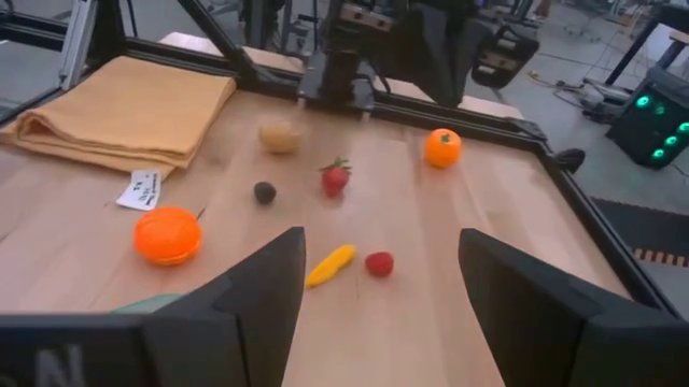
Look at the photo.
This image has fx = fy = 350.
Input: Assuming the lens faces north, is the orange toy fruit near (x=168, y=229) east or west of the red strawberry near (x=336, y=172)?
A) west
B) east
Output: A
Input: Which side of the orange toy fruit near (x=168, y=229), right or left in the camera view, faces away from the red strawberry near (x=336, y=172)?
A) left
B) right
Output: A
